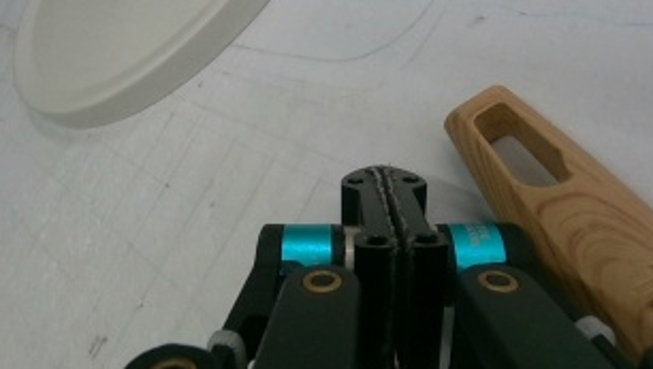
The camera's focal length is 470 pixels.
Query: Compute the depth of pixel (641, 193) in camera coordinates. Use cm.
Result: 8.7 centimeters
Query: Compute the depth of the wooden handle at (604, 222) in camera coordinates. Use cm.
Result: 7.4 centimeters
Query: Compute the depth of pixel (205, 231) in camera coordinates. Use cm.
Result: 14.2 centimeters
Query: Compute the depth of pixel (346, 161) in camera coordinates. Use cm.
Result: 12.6 centimeters
